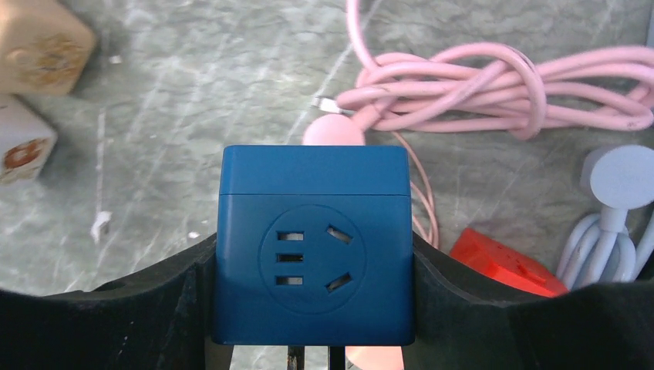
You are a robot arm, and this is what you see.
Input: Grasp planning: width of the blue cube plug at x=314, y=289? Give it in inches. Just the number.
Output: 2.2
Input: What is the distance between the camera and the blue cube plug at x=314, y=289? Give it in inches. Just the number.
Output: 3.7
